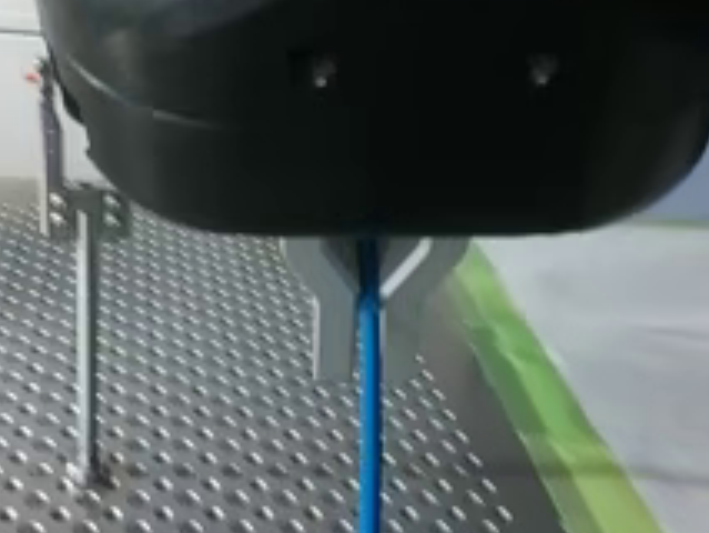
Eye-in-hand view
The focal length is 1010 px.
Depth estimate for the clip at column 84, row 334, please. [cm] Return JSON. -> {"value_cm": 38.4}
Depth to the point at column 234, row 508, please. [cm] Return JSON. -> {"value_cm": 40.1}
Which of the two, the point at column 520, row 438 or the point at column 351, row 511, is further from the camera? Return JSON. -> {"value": "point at column 520, row 438"}
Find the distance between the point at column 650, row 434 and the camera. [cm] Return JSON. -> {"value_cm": 51.1}
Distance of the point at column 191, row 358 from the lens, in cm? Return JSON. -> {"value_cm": 51.6}
